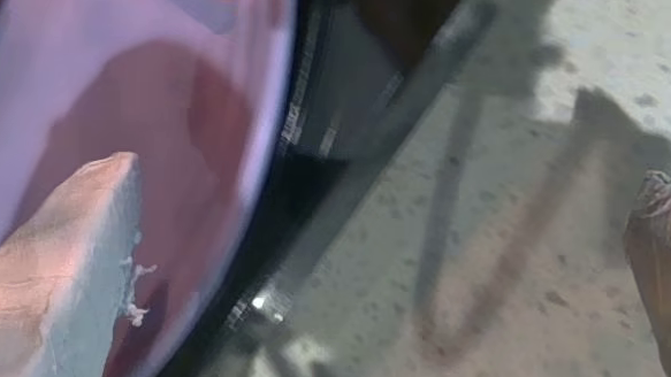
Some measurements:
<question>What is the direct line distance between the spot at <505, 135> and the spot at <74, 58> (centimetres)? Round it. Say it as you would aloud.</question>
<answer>ten centimetres</answer>
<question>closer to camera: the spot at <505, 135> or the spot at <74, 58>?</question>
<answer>the spot at <74, 58></answer>
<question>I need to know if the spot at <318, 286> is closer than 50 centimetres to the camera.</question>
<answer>yes</answer>
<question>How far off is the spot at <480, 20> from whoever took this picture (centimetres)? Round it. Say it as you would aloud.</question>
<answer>eighteen centimetres</answer>
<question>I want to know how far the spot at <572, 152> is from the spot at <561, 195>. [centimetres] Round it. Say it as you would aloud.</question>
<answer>one centimetre</answer>
